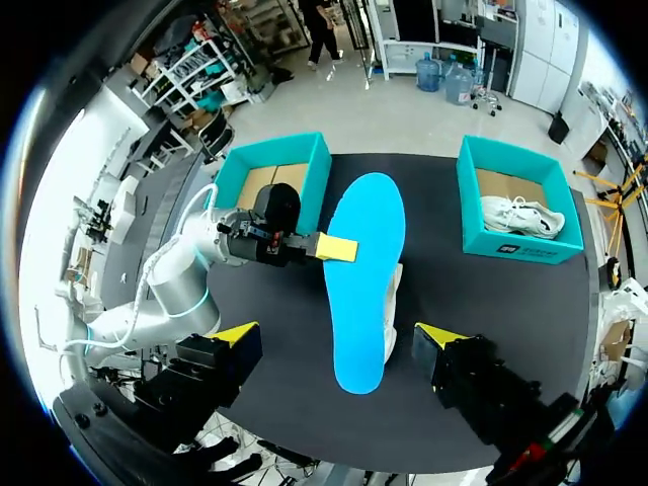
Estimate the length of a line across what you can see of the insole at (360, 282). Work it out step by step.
Physical size ≈ 7.1 cm
Edge pixels: (324, 277), (389, 286)
Size in the image = √((389 - 324)² + (286 - 277)²) = 66 px
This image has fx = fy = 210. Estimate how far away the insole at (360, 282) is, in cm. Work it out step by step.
Depth = focal length · physical size / size in the image = 210 · 7.1 / 66 = 22.6 cm
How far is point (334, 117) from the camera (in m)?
1.909
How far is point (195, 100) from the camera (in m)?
2.444
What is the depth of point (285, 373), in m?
0.504
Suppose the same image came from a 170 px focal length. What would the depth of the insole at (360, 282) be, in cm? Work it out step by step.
Depth = focal length · physical size / size in the image = 170 · 7.1 / 66 = 18.3 cm
